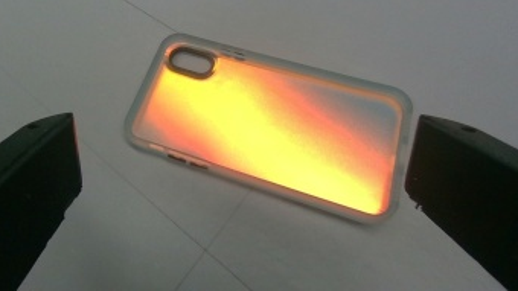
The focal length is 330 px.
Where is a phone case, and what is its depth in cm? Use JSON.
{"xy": [270, 134], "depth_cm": 18.6}
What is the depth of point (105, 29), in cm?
23.1
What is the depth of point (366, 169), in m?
0.172
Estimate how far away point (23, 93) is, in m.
0.218
